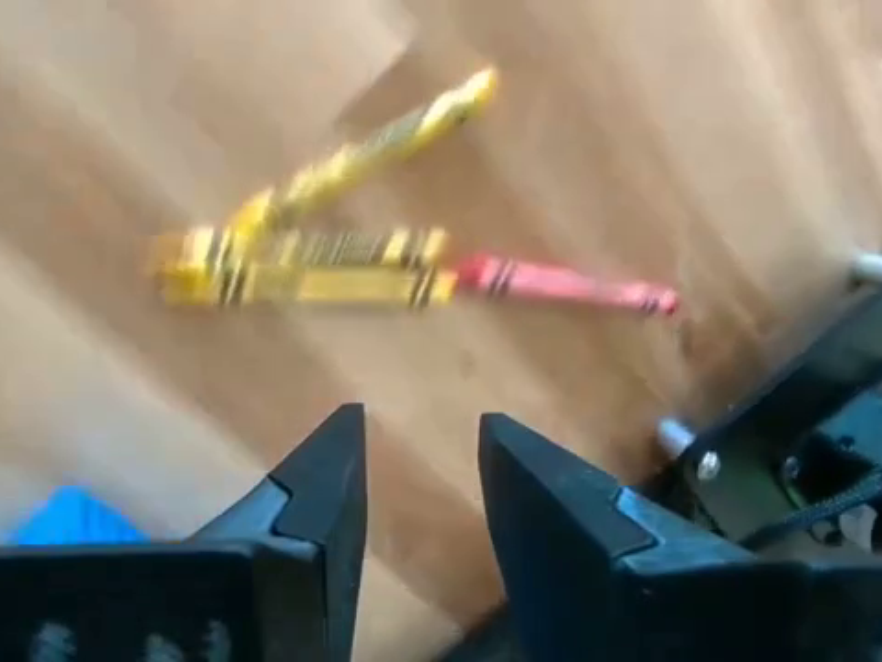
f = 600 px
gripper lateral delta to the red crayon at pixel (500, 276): right 31 millimetres
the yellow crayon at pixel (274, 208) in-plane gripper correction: left 44 millimetres, up 27 millimetres
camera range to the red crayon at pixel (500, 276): 211 millimetres
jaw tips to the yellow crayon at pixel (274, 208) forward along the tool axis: 92 millimetres
